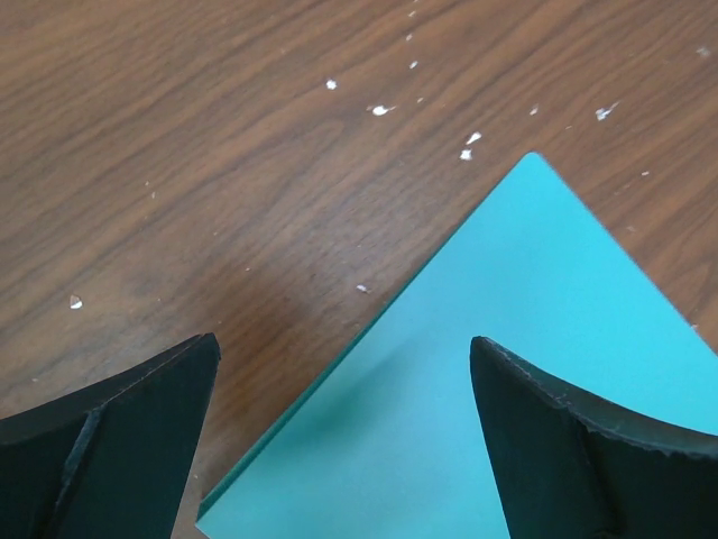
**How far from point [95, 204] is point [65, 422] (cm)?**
14

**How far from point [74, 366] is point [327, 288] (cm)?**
11

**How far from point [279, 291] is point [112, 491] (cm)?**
12

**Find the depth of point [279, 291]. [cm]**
20

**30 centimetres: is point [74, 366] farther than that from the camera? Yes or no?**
no

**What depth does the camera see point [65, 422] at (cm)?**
8

